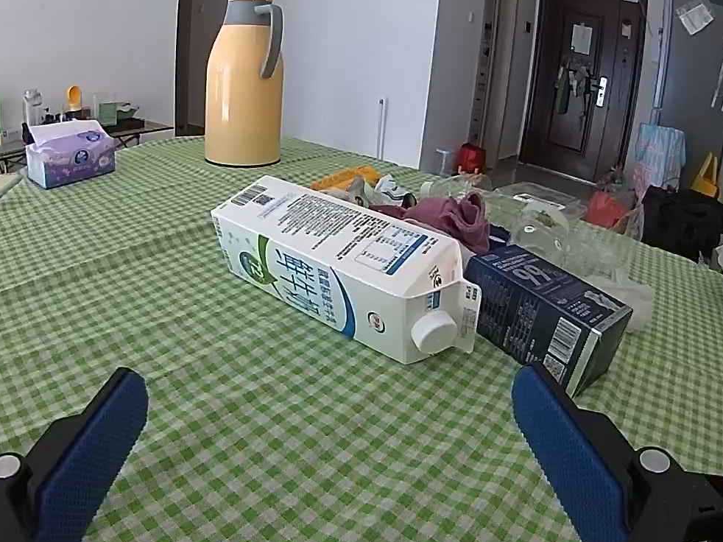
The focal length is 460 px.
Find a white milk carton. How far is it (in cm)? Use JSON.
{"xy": [345, 266], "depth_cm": 31.3}
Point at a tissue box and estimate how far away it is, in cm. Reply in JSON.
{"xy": [68, 152], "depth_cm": 61.6}
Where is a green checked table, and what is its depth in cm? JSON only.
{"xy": [185, 414], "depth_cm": 25.2}
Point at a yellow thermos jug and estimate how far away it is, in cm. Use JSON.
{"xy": [241, 82], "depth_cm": 71.3}
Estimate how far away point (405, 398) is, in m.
0.284
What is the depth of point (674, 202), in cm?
149.2
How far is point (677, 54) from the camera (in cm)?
213.4
